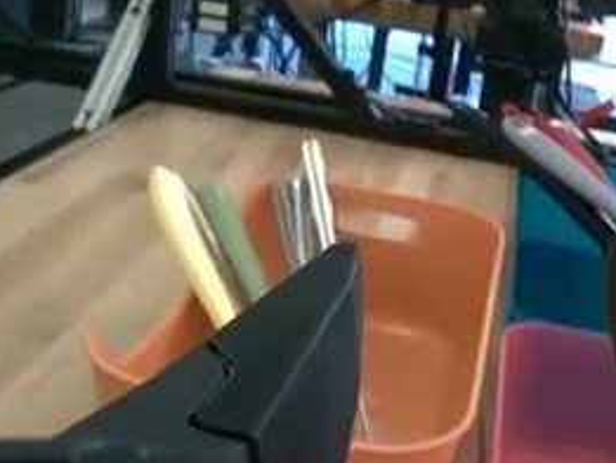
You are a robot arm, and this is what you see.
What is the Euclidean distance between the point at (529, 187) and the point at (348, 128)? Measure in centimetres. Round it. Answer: About 27 cm.
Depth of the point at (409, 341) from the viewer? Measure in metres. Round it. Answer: 0.44 m.
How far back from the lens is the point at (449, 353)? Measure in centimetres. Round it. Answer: It's about 43 cm away.
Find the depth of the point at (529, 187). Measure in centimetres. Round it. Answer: Estimated at 55 cm.
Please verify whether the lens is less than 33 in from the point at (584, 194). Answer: Yep
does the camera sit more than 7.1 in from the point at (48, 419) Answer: Yep
